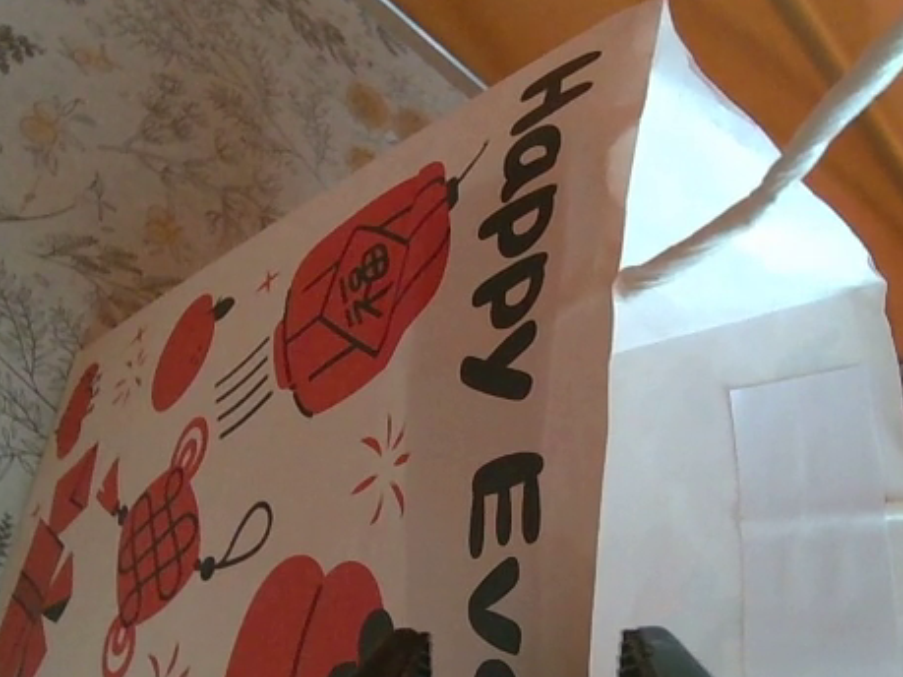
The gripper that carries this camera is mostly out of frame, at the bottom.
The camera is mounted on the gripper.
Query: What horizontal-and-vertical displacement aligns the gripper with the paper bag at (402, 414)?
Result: left 2.1 centimeters; up 1.2 centimeters
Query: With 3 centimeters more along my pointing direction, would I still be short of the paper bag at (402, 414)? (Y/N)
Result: Y
